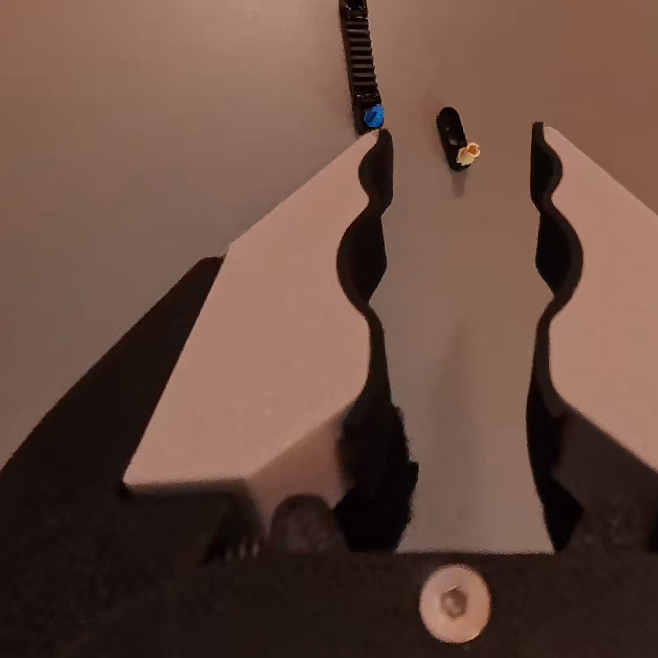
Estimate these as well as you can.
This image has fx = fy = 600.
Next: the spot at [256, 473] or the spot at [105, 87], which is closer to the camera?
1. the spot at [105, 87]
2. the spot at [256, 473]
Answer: 2
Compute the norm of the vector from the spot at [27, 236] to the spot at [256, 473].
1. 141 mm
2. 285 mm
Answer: 1
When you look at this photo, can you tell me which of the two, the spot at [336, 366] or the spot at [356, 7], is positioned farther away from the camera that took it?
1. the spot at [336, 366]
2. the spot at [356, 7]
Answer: 2
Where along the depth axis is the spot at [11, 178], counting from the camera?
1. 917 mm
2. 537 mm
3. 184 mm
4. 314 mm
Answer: 3
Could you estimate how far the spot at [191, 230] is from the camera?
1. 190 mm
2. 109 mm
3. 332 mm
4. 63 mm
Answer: 1
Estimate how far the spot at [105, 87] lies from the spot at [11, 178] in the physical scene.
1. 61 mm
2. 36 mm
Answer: 2
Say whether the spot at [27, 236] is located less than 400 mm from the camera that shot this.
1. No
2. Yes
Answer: 2
